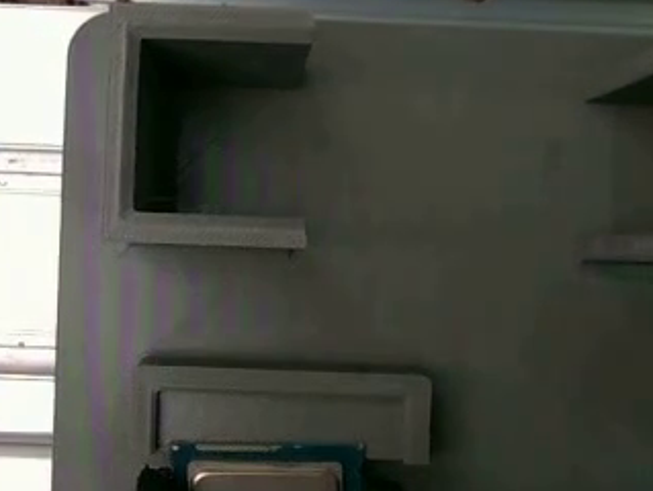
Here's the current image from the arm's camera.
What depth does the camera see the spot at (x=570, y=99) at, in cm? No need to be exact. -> 17 centimetres.
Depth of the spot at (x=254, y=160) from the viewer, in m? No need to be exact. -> 0.17 metres.
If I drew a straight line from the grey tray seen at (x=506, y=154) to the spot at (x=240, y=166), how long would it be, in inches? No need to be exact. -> 2 inches.
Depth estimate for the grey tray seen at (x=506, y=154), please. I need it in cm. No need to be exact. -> 17 centimetres.
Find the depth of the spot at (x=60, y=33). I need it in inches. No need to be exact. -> 7 inches.
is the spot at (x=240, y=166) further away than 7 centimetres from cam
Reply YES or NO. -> YES.
